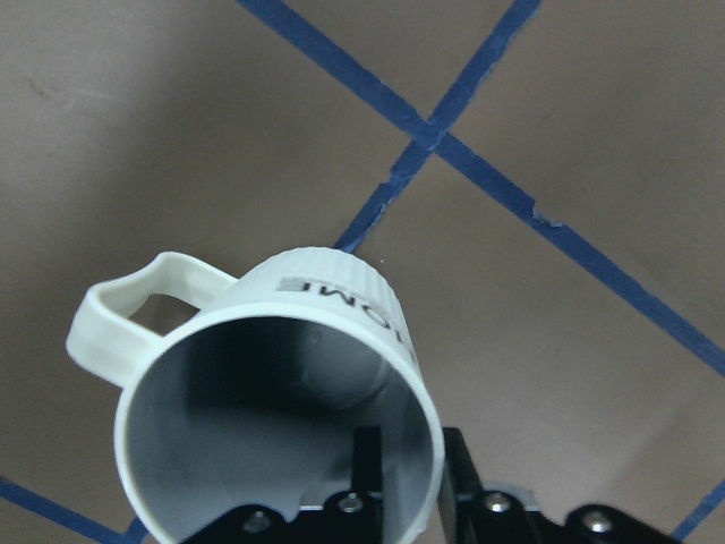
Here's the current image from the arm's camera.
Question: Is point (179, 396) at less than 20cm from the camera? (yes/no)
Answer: yes

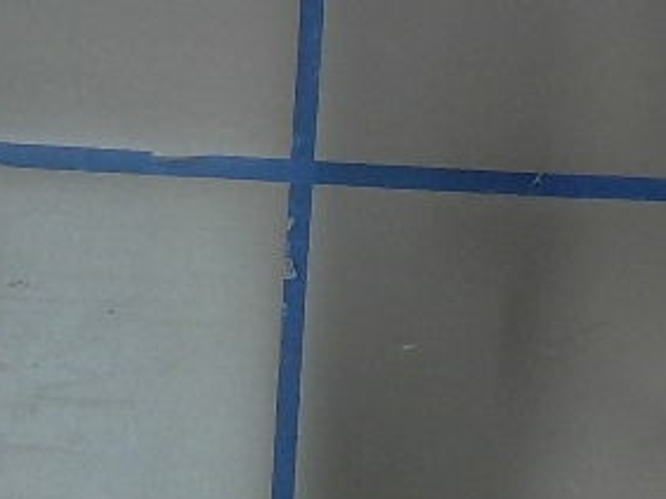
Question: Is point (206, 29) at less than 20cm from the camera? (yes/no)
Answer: no

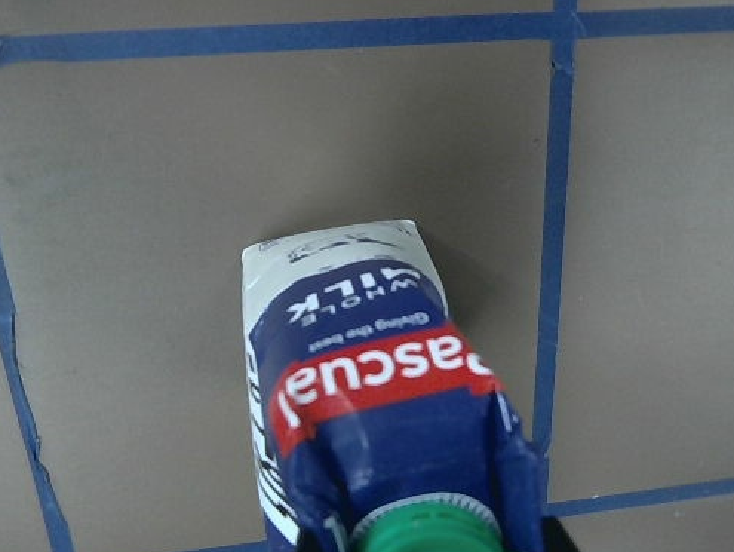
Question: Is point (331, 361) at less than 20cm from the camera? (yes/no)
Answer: yes

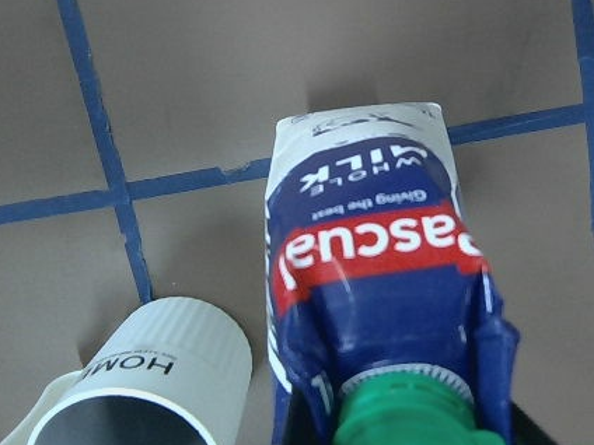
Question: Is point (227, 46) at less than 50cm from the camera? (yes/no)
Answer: yes

